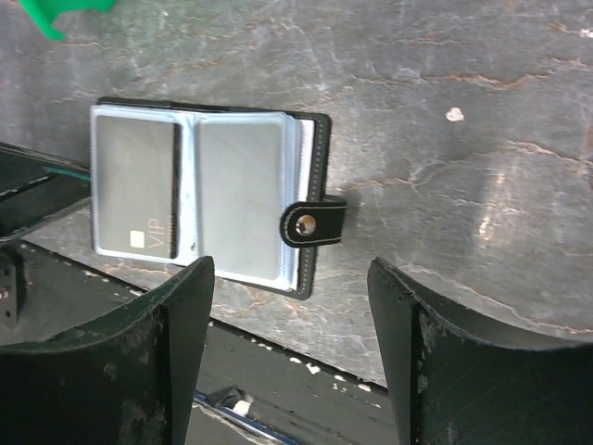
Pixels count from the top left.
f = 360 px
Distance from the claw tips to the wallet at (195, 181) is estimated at 95 millimeters.
